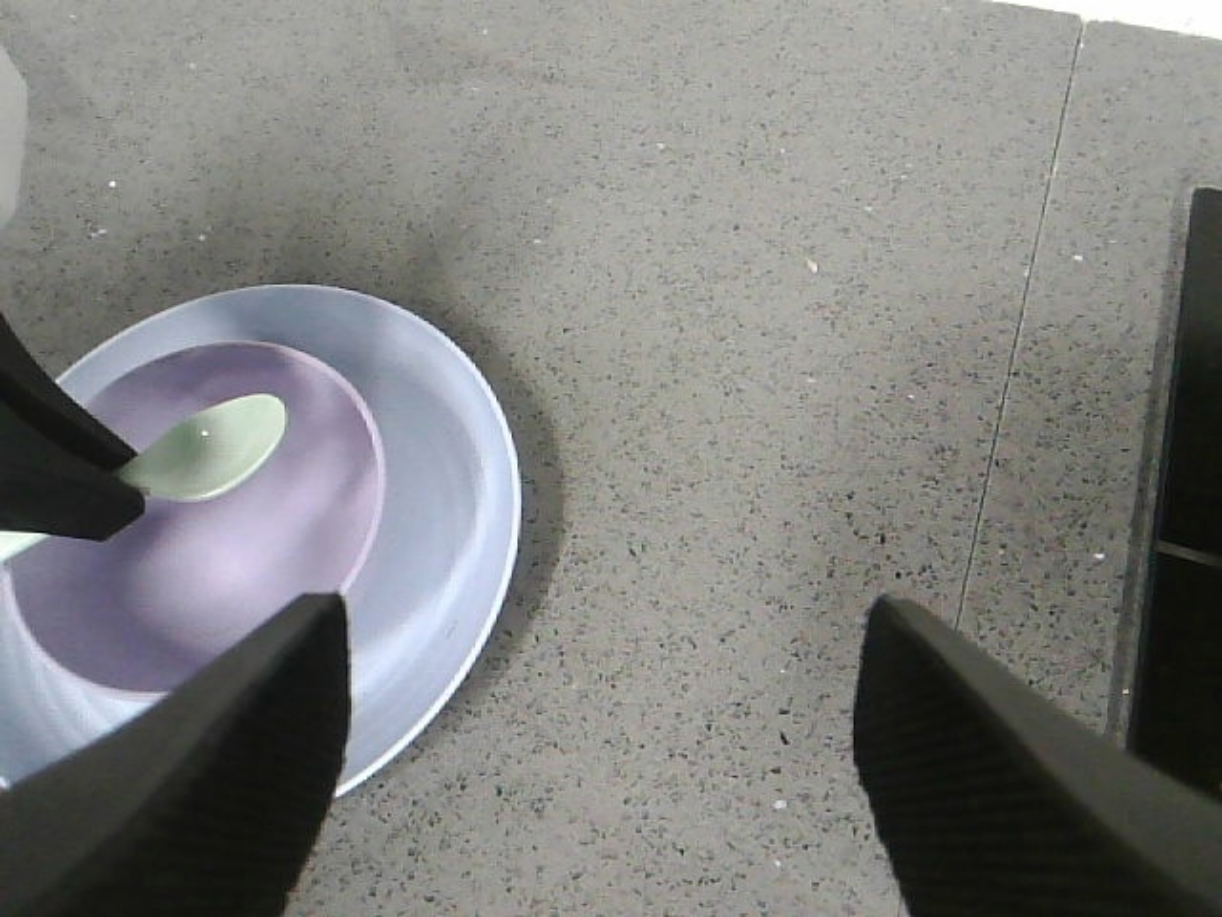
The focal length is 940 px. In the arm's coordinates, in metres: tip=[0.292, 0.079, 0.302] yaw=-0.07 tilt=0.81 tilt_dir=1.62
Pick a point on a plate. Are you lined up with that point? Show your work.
Plate: at (426, 597)
Spot straight below the gripper: (675, 796)
Gap right in the image: about -0.092 m
Gap up in the image: about 0.070 m
Image right, in the arm's axes = (cos(yaw), sin(yaw)) = (cos(-0.07), sin(-0.07)) = (0.998, -0.070)
Image up, in the arm's axes = (-sin(yaw), cos(yaw)) = (0.070, 0.998)
Move = gap right * image right + gap up * image up = -0.092 * (0.998, -0.070) + 0.070 * (0.070, 0.998) = (-0.087, 0.076) m
Goal = tip + move = (0.292, 0.079) + (-0.087, 0.076) = (0.205, 0.155) m
Length of the move = sqrt((-0.087)^2 + 0.076^2) = 0.116 m
Lined up (within 0.02 m)? 0.116 >= 0.02, so no
